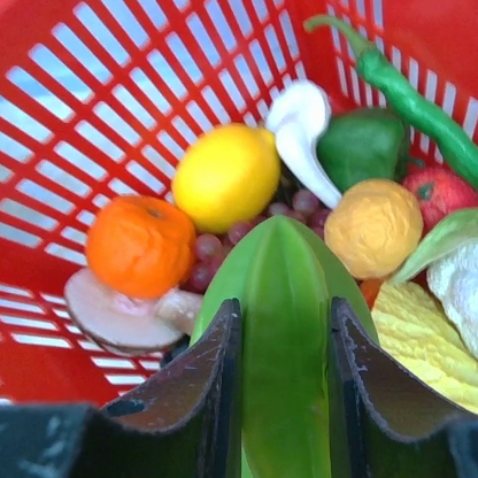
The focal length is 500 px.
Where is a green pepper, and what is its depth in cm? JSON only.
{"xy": [363, 143], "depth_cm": 33.6}
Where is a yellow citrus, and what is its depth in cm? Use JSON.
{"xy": [228, 169], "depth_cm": 33.1}
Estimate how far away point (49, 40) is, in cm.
24.6
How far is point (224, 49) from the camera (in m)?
0.329
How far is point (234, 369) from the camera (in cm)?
10.2
